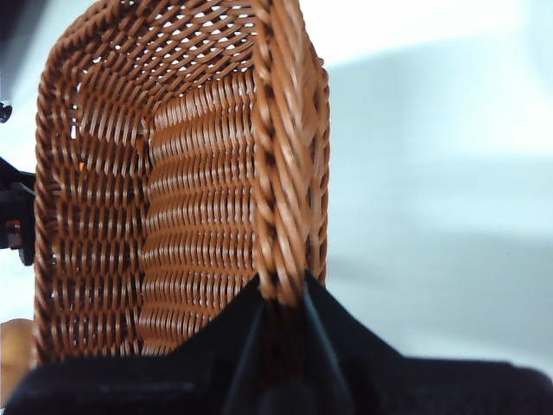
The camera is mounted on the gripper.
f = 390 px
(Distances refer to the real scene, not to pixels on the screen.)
<question>need distance pixel (432,343) to pixel (139,206)</question>
<answer>20.5 centimetres</answer>
<question>How much more distant than pixel (270,127) is pixel (448,151)?</question>
<answer>15.2 centimetres</answer>
<question>please estimate depth for pixel (432,343)</question>
<answer>23.9 centimetres</answer>
<question>How far is pixel (139,206) from me, looking through this camera?</question>
<answer>25.7 centimetres</answer>
<question>Checking: how far is pixel (506,82) from my camera right now?</question>
<answer>26.6 centimetres</answer>
